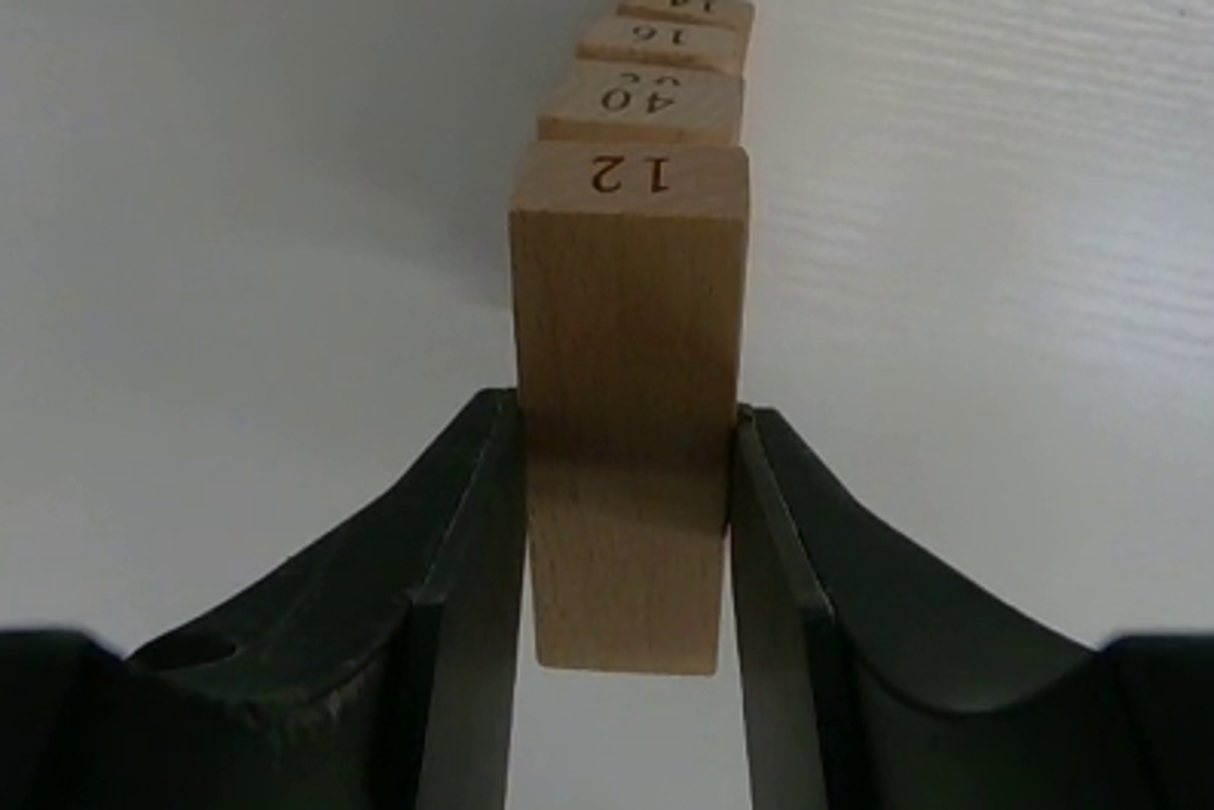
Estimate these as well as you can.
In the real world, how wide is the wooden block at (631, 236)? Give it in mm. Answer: 24 millimetres.
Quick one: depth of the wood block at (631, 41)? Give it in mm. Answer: 192 millimetres.
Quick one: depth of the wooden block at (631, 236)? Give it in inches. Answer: 4.9 inches.
